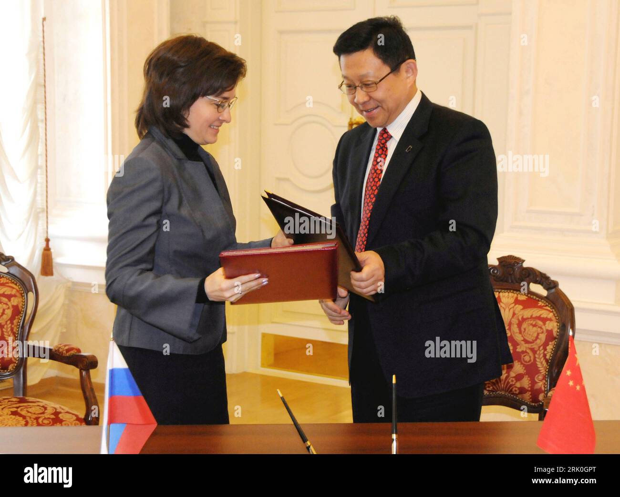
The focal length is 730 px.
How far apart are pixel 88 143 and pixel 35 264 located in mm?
903

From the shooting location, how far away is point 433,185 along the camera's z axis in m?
2.12

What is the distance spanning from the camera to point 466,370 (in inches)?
81.6

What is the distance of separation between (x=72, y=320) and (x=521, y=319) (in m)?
3.47

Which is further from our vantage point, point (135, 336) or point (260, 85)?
point (260, 85)

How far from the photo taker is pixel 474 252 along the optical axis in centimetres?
210

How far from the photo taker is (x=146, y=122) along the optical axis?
7.09 feet

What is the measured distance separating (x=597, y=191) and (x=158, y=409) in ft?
8.05

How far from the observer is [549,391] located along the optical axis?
2.54 meters

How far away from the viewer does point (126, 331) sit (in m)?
2.09

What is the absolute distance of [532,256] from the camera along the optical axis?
3.70 metres

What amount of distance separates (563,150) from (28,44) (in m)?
3.51

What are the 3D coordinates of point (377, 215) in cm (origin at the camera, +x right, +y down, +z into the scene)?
(20, -10, 216)

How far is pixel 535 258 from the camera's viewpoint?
3684mm

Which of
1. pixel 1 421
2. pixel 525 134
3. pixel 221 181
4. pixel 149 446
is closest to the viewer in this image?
pixel 149 446

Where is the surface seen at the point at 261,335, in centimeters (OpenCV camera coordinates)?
(-37, 66, 551)

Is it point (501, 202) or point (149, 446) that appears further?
point (501, 202)

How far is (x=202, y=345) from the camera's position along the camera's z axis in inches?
83.4

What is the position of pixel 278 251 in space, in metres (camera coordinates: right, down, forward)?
(-0.08, 0.01, 1.77)

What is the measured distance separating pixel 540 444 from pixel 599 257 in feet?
7.48

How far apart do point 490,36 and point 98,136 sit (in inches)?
104

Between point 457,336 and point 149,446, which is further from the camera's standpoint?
point 457,336

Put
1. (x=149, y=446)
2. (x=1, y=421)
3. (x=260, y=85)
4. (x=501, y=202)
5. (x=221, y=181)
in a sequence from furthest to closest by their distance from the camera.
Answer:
(x=260, y=85) > (x=501, y=202) > (x=1, y=421) > (x=221, y=181) > (x=149, y=446)
